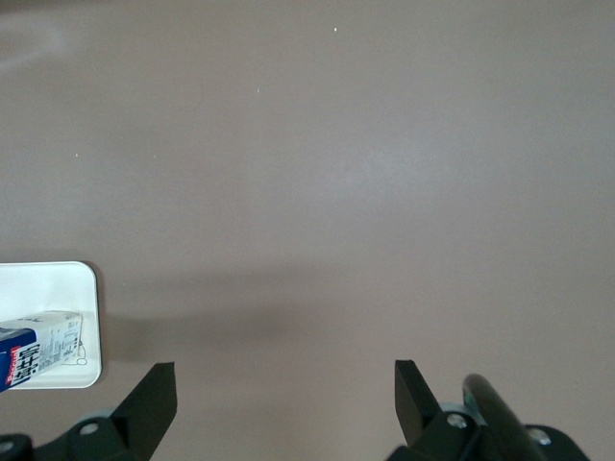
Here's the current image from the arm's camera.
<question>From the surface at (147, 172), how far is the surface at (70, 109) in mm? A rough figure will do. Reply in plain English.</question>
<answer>Approximately 169 mm.</answer>
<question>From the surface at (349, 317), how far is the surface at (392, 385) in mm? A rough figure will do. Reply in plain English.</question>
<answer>Approximately 137 mm.</answer>
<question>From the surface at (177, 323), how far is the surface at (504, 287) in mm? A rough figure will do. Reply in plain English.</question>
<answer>Approximately 549 mm.</answer>
